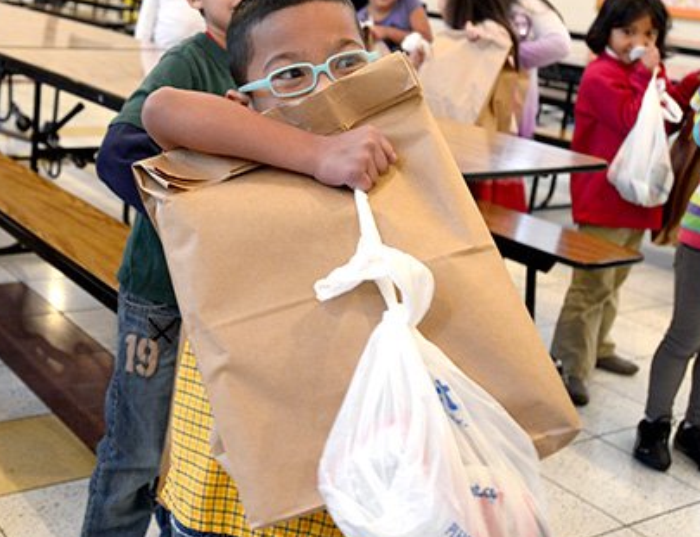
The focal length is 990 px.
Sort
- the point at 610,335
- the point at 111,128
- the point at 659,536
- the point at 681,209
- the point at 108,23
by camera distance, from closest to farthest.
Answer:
the point at 111,128, the point at 659,536, the point at 681,209, the point at 610,335, the point at 108,23

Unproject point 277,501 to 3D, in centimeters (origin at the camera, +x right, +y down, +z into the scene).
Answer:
(-6, 20, 86)

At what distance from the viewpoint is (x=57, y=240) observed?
2772 millimetres

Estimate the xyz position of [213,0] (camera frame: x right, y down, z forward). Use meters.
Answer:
(-0.20, -0.40, 1.47)

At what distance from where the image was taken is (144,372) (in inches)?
63.9

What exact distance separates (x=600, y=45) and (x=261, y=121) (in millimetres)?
2420

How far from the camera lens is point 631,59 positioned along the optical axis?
3035 millimetres

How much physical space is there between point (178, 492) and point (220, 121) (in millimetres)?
433

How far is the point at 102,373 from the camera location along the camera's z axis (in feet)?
9.73

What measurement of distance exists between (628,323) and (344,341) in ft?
11.1

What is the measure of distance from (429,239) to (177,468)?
43cm

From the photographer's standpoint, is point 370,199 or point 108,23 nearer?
point 370,199

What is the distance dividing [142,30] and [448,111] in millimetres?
2064

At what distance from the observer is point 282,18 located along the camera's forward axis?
102 centimetres

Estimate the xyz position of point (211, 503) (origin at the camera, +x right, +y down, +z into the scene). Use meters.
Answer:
(-0.15, 0.25, 1.07)

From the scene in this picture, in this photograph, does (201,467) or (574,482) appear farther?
(574,482)

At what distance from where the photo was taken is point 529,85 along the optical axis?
3679mm

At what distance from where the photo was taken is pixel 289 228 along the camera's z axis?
0.89m

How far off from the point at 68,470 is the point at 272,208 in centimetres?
169

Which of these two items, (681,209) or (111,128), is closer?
(111,128)

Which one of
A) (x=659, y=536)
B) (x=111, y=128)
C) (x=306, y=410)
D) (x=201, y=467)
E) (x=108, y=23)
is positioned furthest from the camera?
(x=108, y=23)

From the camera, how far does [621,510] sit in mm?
2556

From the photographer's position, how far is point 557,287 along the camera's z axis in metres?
4.34
